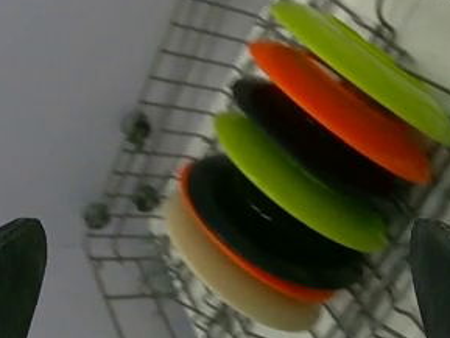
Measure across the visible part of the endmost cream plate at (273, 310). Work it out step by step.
Actual span ≈ 12.5 cm
Edges: (165, 216), (304, 330)
Apparent span = √((304 − 165)² + (330 − 216)²) = 180 px
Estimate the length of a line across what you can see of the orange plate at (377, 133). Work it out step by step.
Actual span ≈ 13.2 cm
Edges: (251, 44), (429, 170)
Apparent span = √((429 − 251)² + (170 − 44)²) = 218 px
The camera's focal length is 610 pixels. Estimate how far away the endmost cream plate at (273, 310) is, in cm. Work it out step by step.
Distance from the camera = focal length × actual span / apparent span = 610 × 12.5 / 180 = 42.4 cm
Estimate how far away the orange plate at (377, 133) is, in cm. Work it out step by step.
Distance from the camera = focal length × actual span / apparent span = 610 × 13.2 / 218 = 36.9 cm
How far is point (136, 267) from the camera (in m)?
0.705
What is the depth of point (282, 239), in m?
0.393
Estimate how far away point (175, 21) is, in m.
0.567
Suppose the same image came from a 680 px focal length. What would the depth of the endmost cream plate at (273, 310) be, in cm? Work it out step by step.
Distance from the camera = focal length × actual span / apparent span = 680 × 12.5 / 180 = 47.2 cm
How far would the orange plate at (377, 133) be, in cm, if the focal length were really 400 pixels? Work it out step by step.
Distance from the camera = focal length × actual span / apparent span = 400 × 13.2 / 218 = 24.2 cm
